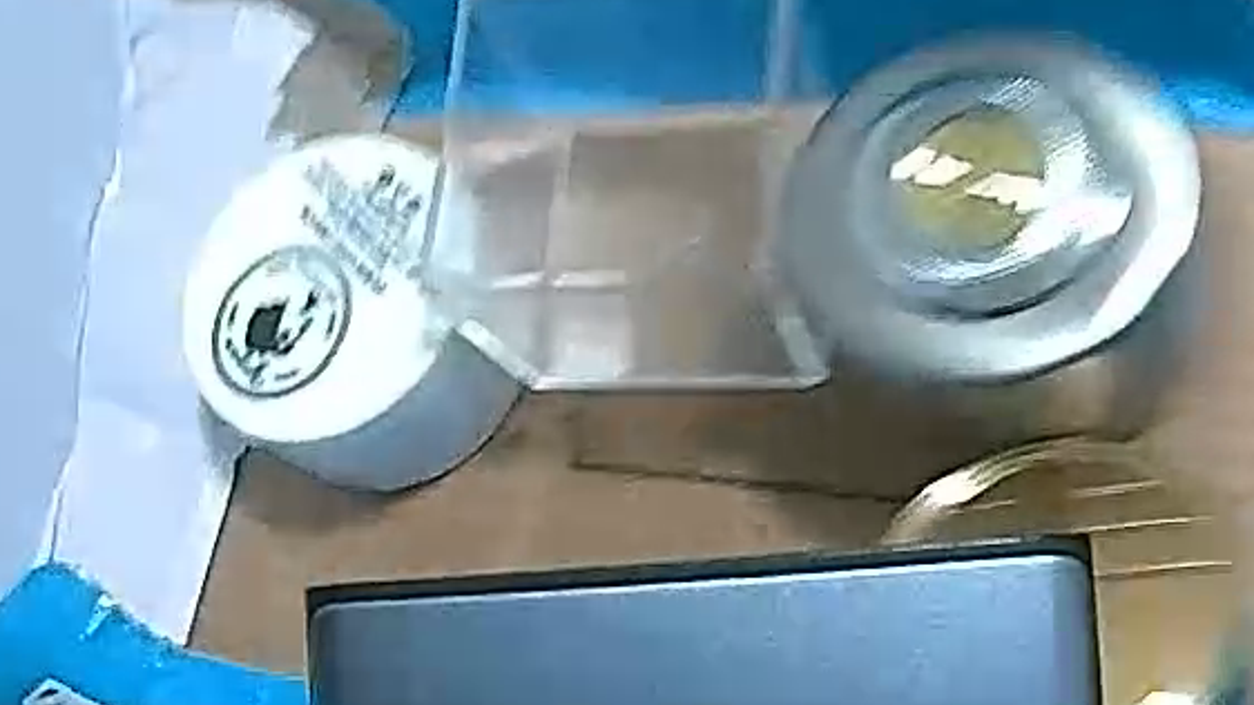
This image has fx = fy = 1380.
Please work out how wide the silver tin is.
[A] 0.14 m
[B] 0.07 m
[B]
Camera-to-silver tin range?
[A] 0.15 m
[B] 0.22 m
[B]
